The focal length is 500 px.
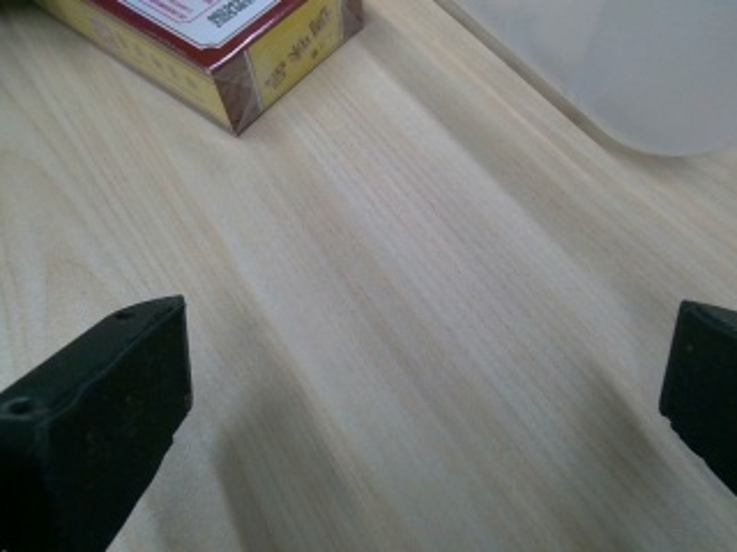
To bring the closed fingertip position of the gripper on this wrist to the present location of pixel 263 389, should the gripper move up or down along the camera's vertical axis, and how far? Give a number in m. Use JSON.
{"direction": "down", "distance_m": 0.018}

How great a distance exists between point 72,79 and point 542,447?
169 millimetres

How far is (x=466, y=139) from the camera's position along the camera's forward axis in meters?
0.138

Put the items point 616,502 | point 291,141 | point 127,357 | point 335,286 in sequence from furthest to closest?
point 291,141 > point 335,286 > point 616,502 > point 127,357

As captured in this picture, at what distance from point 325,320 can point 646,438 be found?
0.072 metres

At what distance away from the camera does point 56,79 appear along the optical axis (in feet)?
0.511

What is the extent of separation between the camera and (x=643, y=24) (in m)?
0.099

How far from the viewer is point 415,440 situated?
0.340 feet

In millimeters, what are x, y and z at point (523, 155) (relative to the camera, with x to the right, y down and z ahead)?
(42, -33, 134)

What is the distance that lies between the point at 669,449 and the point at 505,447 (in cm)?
3.3

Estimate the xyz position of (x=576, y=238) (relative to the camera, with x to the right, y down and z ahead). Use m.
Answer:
(0.052, -0.009, 0.123)

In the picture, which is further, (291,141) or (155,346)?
(291,141)

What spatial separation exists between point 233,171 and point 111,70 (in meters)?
0.060

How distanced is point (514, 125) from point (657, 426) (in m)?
0.084

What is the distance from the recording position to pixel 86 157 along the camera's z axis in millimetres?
141

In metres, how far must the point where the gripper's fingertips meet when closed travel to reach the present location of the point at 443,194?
0.034

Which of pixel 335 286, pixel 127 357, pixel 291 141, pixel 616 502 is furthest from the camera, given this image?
pixel 291 141

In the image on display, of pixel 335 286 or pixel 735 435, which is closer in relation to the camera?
pixel 735 435

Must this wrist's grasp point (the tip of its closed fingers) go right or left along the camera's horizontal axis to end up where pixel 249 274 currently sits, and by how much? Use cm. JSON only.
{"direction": "left", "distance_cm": 3.9}

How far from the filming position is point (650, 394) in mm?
105

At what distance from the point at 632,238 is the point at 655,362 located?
3.2 cm

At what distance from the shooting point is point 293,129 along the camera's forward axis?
0.466ft

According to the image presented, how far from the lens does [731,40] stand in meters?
0.089

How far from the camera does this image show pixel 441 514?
0.098 metres

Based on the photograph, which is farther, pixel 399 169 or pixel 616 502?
pixel 399 169

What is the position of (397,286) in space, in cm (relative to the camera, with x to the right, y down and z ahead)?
(0.7, 0.2, 11.9)

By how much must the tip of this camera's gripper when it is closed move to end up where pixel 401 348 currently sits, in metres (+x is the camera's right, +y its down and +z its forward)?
(-0.003, 0.010, 0.000)
